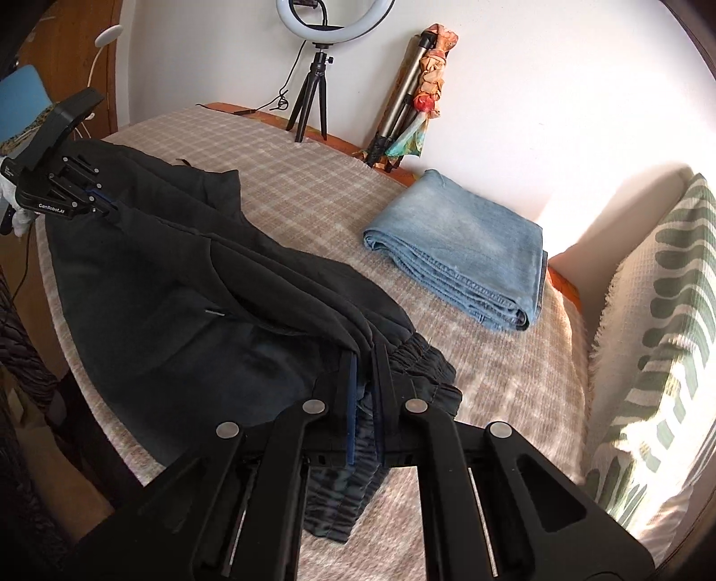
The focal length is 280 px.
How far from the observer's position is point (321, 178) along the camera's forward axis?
0.443 meters

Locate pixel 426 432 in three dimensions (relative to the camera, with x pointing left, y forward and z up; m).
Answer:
(-0.018, 0.064, -0.039)

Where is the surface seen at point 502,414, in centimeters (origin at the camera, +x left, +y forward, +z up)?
(-16.3, 25.5, -14.6)

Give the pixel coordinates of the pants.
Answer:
[157, 277]

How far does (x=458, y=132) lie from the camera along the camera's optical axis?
0.454 m

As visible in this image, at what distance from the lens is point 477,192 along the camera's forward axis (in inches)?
19.72

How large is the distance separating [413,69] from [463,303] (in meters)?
0.411

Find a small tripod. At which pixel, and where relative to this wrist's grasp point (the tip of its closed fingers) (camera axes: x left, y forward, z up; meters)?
(317, 65), offset (0.082, 0.290, 0.480)

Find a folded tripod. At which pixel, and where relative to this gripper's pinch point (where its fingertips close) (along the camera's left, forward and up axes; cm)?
(403,121), offset (-8.5, 32.3, 35.0)

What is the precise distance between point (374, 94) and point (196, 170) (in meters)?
0.390

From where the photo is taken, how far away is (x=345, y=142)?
1.858ft

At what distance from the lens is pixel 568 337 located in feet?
1.198

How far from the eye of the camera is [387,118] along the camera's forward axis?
1.456 feet

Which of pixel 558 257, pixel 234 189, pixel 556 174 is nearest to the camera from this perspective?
pixel 234 189

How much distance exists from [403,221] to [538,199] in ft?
1.037

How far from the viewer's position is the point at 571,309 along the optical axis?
1.377 ft

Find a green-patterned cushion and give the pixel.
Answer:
[662,313]

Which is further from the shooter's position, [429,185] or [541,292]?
[429,185]

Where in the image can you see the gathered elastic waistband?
(421, 362)

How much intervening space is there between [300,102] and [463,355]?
578 millimetres

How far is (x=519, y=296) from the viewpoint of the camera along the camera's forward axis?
11.98 inches

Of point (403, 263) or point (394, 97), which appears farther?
point (394, 97)
